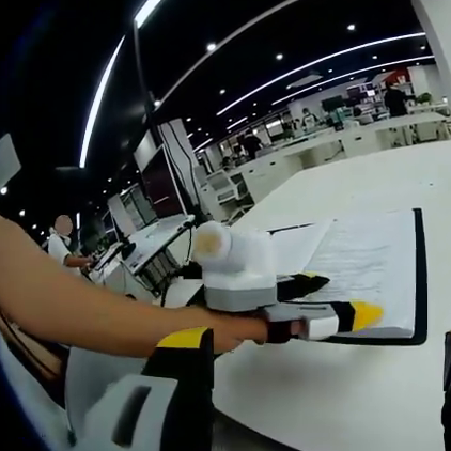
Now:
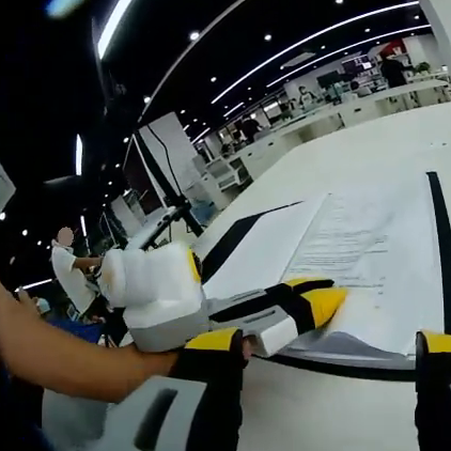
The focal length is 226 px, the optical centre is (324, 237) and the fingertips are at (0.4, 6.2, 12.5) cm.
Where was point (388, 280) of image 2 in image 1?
[381, 292]
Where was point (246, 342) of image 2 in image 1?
[296, 324]
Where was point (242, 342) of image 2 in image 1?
[291, 323]
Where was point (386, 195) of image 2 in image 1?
[380, 225]
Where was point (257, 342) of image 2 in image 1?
[305, 327]
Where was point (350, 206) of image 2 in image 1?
[350, 232]
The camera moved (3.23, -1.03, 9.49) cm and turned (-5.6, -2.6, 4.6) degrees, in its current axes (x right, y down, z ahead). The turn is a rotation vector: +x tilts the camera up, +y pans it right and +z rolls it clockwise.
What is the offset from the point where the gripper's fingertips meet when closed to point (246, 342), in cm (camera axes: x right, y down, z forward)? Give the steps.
In image 1: (296, 324)
Lens distortion: too large to triangulate
Depth by eye ≈ 13.6 cm
Right of the camera ≈ -5.3 cm
Down from the camera ≈ 7.1 cm
Offset = (right, down, depth) - fingertips = (-5.3, 7.1, 13.6) - (0.4, 6.2, 12.5) = (-5.7, 0.9, 1.1) cm
If I closed now, would that point be between the fingertips? no
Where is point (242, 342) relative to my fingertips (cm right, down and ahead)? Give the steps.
In image 1: (291, 323)
Lens distortion: too large to triangulate
Depth by eye ≈ 13.4 cm
Right of the camera ≈ -5.5 cm
Down from the camera ≈ 7.1 cm
Offset = (right, down, depth) - fingertips = (-5.5, 7.1, 13.4) - (0.4, 6.2, 12.5) = (-5.9, 0.9, 0.9) cm
If I closed now, would that point be between the fingertips? no
